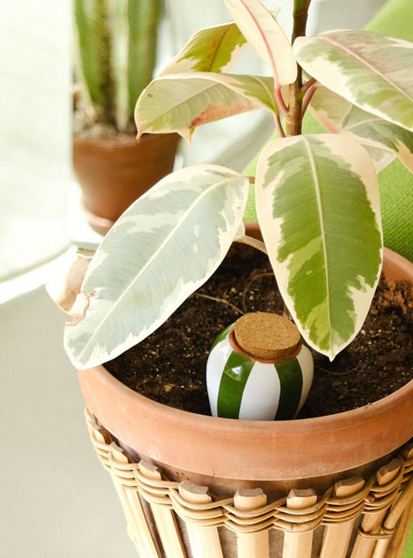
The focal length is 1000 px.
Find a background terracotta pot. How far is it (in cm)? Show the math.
Pixel: (118, 172)
Opposite edges: (81, 202), (177, 134)
Span in pixels = sqrt((177 - 81)^2 + (202 - 134)^2) = 118 px
Real span: about 16.5 cm
Depth = focal length * real span / span in pixels = 1000 * 16.5 / 118 = 139.8 cm
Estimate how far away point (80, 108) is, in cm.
146.4
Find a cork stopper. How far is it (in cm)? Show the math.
Pixel: (267, 336)
Opposite edges: (234, 328), (299, 344)
Span in pixels = sqrt((299 - 234)^2 + (344 - 328)^2) = 67 px
Real span: about 4.5 cm
Depth = focal length * real span / span in pixels = 1000 * 4.5 / 67 = 67.2 cm
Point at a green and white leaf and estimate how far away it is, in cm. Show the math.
Pixel: (321, 233)
Opposite edges: (309, 136), (336, 353)
Span in pixels = sqrt((336 - 309)^2 + (353 - 136)^2) = 219 px
Real span: about 12.7 cm
Depth = focal length * real span / span in pixels = 1000 * 12.7 / 219 = 58.0 cm
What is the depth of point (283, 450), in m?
0.608
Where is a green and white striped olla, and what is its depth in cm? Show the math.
Pixel: (255, 383)
Opposite edges: (206, 376), (309, 389)
Span in pixels = sqrt((309 - 206)^2 + (389 - 376)^2) = 104 px
Real span: about 6.8 cm
Depth = focal length * real span / span in pixels = 1000 * 6.8 / 104 = 65.4 cm
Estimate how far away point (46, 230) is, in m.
1.217
